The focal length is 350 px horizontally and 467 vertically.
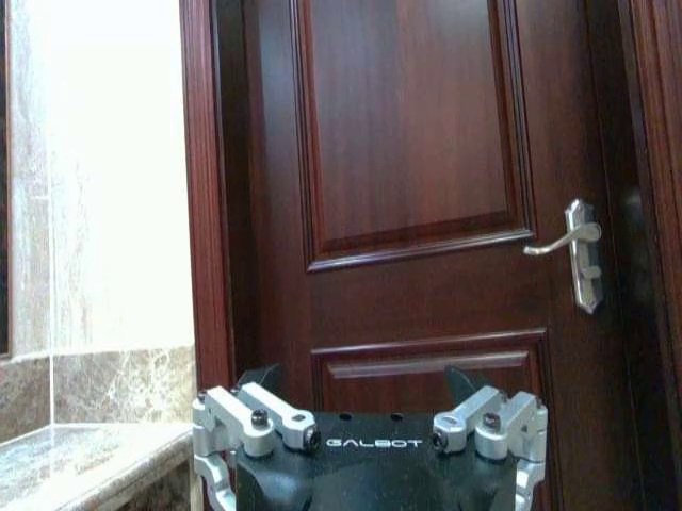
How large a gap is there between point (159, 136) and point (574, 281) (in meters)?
0.814

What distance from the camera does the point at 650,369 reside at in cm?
50.6

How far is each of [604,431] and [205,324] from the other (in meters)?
0.708

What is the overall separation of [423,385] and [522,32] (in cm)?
52.2

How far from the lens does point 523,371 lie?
0.607 metres

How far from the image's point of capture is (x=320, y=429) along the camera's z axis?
5.06 inches

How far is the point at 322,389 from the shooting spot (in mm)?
701

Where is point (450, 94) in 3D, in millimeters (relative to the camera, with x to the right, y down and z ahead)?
(199, -236, 659)

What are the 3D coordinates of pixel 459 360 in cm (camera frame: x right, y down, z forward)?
(21.0, 14.1, 63.7)

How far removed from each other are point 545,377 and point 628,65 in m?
0.386

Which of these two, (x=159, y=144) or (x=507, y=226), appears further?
(x=159, y=144)

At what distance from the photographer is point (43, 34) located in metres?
0.802

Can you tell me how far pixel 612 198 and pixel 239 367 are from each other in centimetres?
68.3

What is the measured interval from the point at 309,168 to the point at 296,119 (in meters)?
0.088

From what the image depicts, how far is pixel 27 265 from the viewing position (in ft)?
2.370

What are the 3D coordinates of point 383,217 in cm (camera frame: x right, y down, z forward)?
(7.3, -6.1, 68.3)

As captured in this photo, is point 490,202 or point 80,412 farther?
point 80,412

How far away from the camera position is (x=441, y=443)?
0.392 ft

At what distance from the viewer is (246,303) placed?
2.272ft

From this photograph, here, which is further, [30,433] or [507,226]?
[30,433]

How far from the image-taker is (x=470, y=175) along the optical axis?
643 mm
